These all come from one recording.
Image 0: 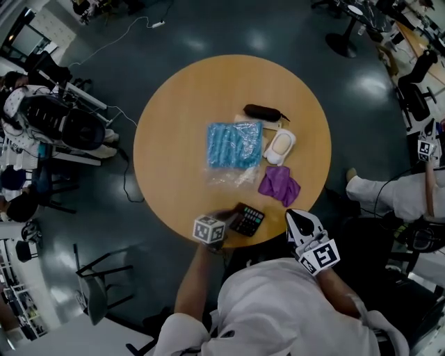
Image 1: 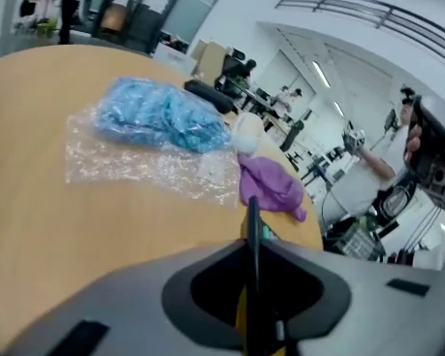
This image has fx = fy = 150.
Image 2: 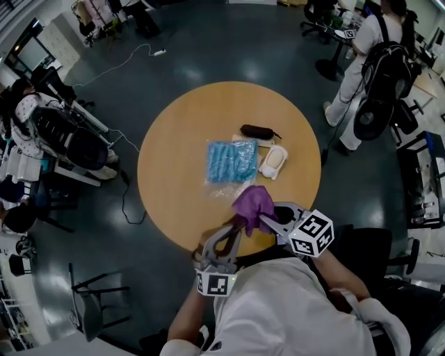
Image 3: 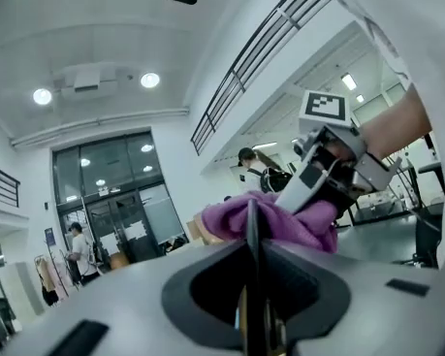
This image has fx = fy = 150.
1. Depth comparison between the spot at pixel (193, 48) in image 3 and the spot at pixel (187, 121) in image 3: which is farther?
The spot at pixel (187, 121) in image 3 is farther.
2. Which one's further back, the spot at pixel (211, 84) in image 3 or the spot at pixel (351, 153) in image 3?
The spot at pixel (211, 84) in image 3 is further.
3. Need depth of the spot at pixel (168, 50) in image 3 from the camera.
The depth is 10 ft.
